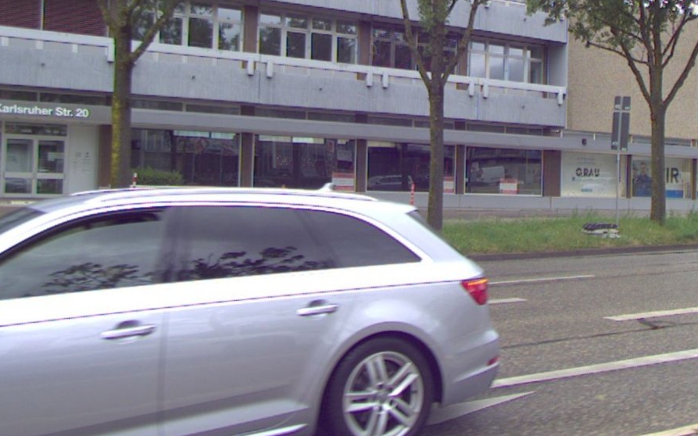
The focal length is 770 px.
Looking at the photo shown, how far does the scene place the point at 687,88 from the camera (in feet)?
133

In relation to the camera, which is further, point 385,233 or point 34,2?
point 34,2

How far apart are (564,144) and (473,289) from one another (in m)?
34.3

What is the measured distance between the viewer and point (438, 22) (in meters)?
17.6

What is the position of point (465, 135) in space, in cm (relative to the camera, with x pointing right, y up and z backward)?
(502, 340, -3257)

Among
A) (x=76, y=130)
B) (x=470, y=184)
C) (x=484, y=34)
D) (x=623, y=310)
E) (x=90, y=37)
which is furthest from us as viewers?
(x=470, y=184)

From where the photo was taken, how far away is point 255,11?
99.8 feet

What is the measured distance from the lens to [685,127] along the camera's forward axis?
4080 centimetres

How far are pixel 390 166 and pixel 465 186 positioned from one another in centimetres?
887

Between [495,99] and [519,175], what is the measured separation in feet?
18.4

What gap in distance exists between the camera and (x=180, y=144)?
46.4m

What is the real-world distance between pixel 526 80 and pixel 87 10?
18.8 m

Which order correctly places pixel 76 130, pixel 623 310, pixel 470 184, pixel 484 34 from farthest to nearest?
pixel 470 184 > pixel 484 34 > pixel 76 130 > pixel 623 310

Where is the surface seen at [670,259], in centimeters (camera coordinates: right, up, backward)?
(613, -77, -1437)

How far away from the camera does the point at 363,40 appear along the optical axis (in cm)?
3240

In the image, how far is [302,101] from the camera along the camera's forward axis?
31336mm

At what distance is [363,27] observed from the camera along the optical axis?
106 feet

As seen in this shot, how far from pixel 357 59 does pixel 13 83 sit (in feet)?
42.8

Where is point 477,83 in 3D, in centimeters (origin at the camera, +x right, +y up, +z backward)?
(602, 596, -3506)

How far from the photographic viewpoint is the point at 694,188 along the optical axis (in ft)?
139

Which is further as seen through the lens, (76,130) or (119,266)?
(76,130)

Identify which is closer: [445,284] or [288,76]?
[445,284]

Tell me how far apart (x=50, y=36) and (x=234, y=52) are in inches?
246
